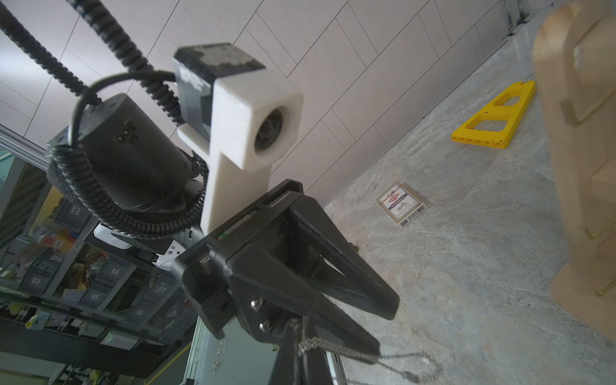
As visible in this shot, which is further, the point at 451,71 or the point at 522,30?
the point at 451,71

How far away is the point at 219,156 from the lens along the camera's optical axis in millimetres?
99

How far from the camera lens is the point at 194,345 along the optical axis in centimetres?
80.6

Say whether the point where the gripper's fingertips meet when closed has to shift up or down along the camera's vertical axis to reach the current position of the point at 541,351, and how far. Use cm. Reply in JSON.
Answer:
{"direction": "down", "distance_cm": 9.8}

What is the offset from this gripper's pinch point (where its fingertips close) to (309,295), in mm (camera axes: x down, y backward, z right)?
(-9, -9, 5)

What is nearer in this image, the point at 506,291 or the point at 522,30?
the point at 506,291

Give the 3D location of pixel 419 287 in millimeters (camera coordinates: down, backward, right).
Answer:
(129, -357, 200)

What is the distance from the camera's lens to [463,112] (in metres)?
0.474

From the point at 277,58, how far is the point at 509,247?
572 mm

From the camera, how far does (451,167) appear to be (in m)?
0.428

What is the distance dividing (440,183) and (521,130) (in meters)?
0.141

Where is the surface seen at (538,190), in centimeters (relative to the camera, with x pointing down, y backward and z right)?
(-1.9, -31.2, 34.7)

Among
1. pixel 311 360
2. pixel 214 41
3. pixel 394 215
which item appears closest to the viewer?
pixel 311 360

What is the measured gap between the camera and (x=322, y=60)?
0.545m

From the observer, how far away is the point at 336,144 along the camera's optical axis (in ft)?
2.147

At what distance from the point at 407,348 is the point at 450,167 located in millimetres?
322

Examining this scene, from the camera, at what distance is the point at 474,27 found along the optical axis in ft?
1.770

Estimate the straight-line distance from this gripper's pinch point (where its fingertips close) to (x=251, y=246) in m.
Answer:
0.046

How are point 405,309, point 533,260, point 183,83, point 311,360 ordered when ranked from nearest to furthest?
point 311,360 → point 183,83 → point 533,260 → point 405,309

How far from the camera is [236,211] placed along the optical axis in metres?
0.140

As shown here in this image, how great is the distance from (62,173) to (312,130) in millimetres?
579

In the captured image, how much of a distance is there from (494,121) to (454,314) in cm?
34.8

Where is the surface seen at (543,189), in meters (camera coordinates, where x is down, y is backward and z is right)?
(-0.020, -0.308, 0.350)

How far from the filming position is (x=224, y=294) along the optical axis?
133 mm

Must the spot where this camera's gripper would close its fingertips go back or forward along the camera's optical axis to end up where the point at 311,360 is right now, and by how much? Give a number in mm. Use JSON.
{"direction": "back", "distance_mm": 26}

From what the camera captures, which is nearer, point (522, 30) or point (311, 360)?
point (311, 360)

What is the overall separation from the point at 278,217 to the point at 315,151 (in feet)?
1.790
